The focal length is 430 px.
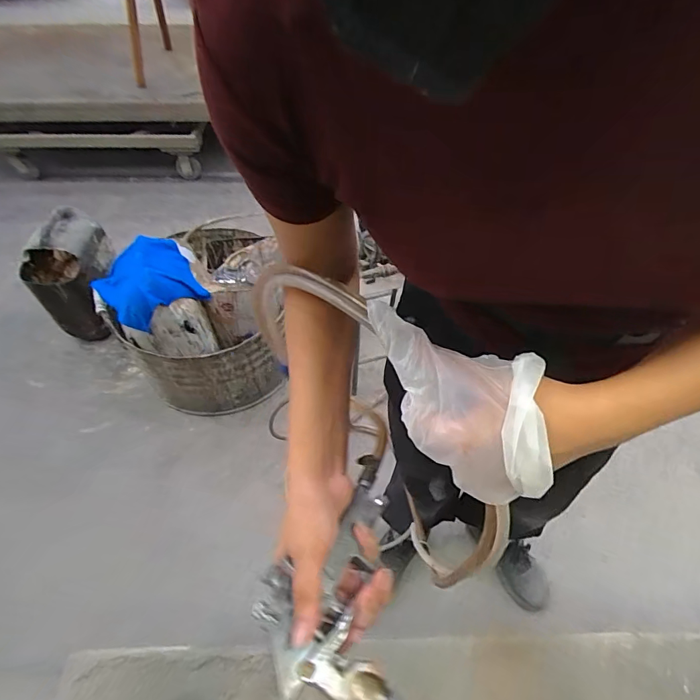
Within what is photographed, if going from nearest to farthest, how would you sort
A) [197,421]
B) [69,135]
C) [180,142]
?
[197,421] → [69,135] → [180,142]

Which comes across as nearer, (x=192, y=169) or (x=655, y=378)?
(x=655, y=378)

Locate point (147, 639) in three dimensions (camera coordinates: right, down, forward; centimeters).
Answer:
(-45.5, 65.2, 96.9)

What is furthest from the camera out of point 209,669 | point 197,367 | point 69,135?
point 69,135

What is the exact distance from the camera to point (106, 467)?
133.6cm

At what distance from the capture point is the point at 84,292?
1.36 metres

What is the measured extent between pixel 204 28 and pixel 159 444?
124.4 centimetres

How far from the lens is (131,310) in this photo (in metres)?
1.04

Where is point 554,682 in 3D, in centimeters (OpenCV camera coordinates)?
(32.0, 51.8, 67.2)

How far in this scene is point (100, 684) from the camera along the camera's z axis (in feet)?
2.19

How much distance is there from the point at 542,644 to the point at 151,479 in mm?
1012

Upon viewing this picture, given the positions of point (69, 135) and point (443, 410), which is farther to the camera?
point (69, 135)

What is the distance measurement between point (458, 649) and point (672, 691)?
32.0 cm

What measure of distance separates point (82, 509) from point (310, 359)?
122.7 centimetres

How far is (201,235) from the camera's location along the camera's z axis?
134.9cm

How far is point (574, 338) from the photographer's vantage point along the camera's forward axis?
1.187 ft

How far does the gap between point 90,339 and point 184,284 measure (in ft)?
1.74

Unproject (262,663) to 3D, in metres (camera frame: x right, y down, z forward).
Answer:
(-0.136, 0.487, 0.669)

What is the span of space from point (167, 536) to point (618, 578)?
1223mm

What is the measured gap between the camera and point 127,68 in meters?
1.69

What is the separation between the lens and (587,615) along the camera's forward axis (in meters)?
1.11

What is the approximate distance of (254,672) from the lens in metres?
0.66

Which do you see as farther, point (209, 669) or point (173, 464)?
point (173, 464)
